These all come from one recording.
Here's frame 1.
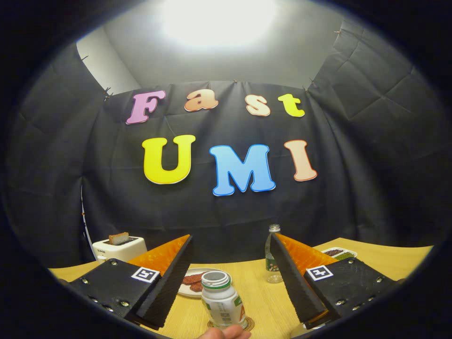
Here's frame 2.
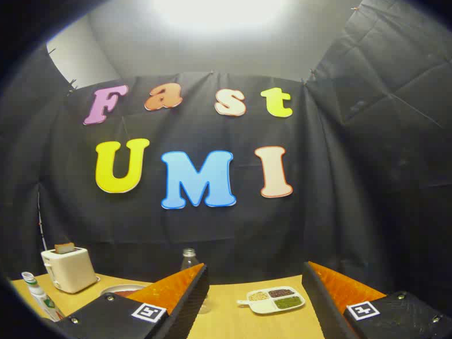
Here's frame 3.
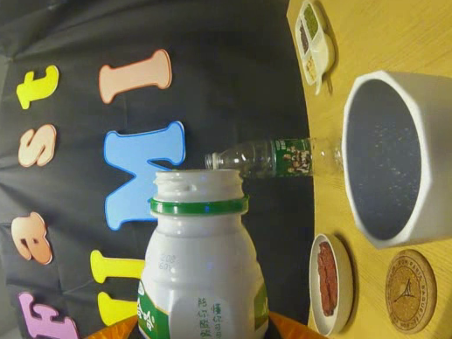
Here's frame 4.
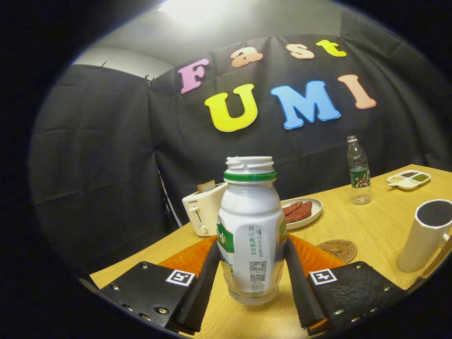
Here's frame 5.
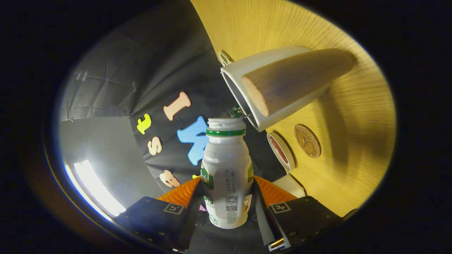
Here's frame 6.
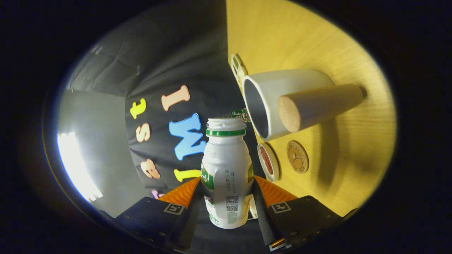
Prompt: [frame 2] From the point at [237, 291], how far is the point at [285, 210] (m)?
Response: approx 0.398 m

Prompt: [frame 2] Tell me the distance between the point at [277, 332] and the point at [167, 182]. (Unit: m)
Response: Looks like 0.649 m.

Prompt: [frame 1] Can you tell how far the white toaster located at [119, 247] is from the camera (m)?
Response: 0.295 m or so.

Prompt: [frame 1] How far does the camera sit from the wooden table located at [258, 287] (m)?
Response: It's roughly 0.283 m from the lens.

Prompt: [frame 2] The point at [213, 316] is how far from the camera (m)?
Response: Approximately 0.311 m.

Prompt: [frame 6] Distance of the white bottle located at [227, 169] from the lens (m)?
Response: About 0.095 m from the camera.

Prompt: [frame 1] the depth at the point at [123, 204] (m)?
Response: Depth: 0.616 m.

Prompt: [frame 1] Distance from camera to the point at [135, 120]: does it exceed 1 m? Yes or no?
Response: No

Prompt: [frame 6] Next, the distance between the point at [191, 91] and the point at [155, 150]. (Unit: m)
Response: Approximately 0.558 m.

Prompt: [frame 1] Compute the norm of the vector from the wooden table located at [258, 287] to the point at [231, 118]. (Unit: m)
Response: 0.808 m or so.

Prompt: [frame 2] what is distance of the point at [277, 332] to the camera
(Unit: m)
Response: About 0.226 m.

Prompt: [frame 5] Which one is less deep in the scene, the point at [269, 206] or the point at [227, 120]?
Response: The point at [269, 206] is nearer.

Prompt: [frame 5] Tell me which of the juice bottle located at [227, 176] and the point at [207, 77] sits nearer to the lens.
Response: The juice bottle located at [227, 176] sits closer.

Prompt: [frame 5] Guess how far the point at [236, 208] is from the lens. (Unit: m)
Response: About 0.098 m from the camera.

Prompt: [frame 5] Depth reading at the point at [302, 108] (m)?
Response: Looks like 0.170 m.

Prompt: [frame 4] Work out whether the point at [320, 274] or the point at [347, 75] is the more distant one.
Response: The farther one is the point at [347, 75].

